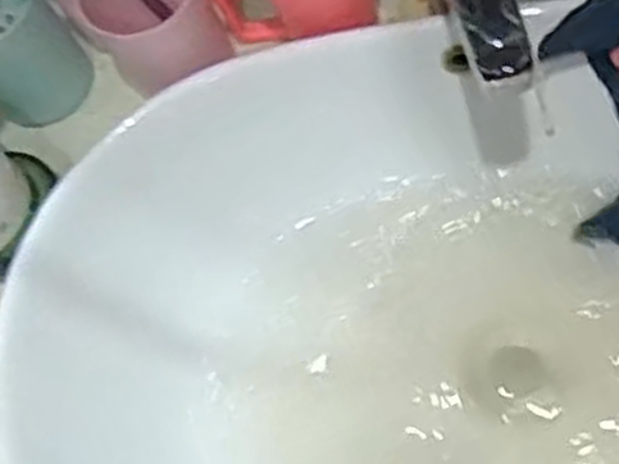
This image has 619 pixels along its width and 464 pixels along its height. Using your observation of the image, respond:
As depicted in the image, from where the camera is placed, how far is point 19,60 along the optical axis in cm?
64.8

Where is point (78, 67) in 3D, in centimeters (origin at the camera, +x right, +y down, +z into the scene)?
(-15.7, -11.4, 68.8)

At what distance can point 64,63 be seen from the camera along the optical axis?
67.8cm

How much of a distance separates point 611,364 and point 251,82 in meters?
0.290

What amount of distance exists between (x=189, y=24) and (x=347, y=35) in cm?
10.5

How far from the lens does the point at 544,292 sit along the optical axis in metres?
0.621

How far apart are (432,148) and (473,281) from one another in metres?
0.093

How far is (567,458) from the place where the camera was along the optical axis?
1.866ft

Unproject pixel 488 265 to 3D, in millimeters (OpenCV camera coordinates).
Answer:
(119, 23, 632)

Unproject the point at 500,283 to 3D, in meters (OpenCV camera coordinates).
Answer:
(0.126, 0.034, 0.629)

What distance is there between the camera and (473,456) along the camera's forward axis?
0.588 meters

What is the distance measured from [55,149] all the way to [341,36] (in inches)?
8.27

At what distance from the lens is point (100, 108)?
0.699m

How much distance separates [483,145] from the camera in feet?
2.066

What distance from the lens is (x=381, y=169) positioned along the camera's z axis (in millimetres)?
639

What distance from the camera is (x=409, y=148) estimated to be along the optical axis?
0.639 meters

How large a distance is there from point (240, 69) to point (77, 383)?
21.4cm

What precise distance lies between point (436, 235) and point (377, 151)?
0.222 feet
